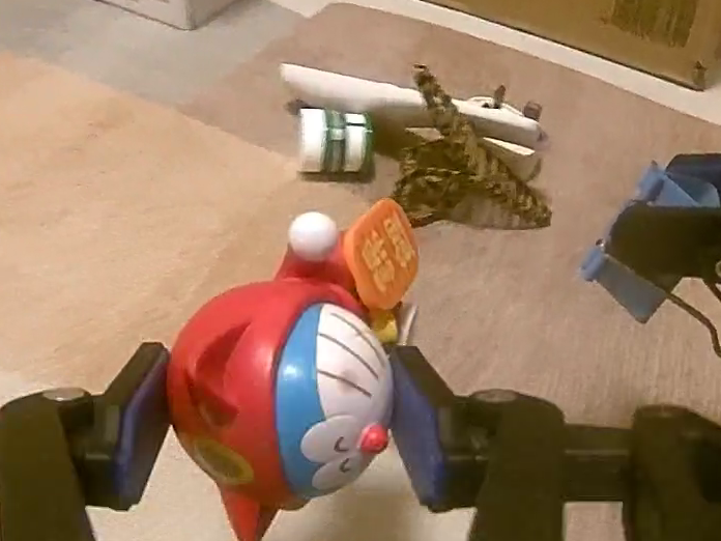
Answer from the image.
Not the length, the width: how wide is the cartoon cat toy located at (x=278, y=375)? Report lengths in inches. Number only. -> 1.6
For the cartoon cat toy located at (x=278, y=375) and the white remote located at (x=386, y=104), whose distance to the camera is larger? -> white remote
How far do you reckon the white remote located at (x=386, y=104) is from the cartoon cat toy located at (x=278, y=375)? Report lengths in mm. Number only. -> 263
